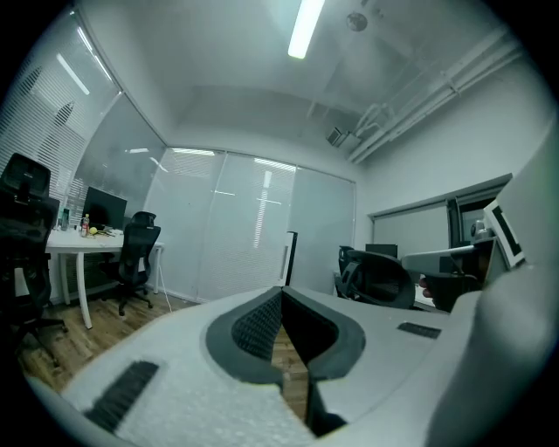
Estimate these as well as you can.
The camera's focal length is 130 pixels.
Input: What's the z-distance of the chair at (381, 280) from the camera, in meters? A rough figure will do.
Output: About 0.34 meters
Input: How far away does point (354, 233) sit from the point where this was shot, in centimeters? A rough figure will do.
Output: About 213 centimeters
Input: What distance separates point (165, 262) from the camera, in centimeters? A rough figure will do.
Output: About 161 centimeters
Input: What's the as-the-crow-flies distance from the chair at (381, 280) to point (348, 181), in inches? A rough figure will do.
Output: About 92 inches
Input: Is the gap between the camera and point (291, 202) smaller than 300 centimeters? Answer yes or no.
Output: Yes
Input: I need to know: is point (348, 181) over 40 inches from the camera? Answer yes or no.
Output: Yes
